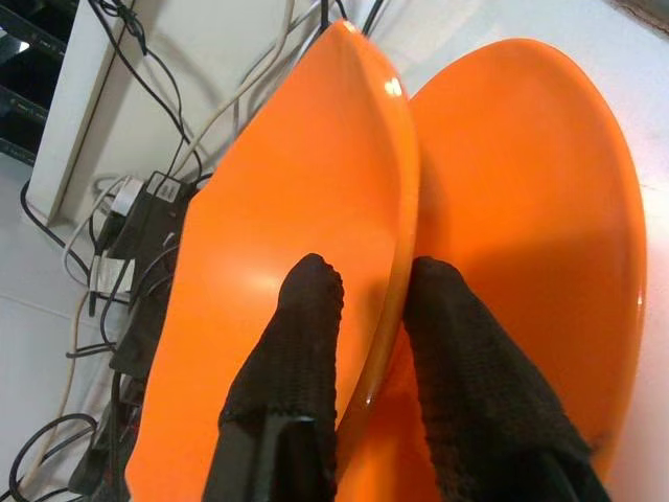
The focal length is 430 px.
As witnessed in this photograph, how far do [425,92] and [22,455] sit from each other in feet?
1.917

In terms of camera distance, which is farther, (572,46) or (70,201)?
(70,201)

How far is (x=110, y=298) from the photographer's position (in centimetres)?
51.2

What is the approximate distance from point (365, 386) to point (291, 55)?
43.7cm

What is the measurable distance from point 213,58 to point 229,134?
0.089 m

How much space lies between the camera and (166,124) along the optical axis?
1.709 ft

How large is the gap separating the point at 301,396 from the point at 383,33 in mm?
371

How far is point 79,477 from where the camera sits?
0.405 m

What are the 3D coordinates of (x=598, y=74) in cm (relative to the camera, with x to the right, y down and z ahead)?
(9.2, -6.4, 14.6)

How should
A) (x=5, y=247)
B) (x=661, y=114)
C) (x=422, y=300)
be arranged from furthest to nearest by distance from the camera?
(x=5, y=247)
(x=661, y=114)
(x=422, y=300)

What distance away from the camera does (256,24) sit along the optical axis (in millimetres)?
428

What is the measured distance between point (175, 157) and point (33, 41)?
200 millimetres

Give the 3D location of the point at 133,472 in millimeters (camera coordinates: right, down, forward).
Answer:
(-91, 96, 188)

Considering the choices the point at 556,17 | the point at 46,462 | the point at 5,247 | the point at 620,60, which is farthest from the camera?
the point at 5,247

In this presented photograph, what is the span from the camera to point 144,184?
20.38 inches

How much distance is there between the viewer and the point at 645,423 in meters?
0.093

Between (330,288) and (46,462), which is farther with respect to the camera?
(46,462)

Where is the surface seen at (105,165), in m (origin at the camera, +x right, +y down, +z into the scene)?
(-0.323, -0.127, 0.581)

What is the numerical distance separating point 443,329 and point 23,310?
2.191 ft

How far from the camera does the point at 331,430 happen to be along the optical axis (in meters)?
0.062

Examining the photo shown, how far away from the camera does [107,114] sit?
515 millimetres

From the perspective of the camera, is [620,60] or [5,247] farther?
[5,247]

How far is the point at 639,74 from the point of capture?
0.434ft
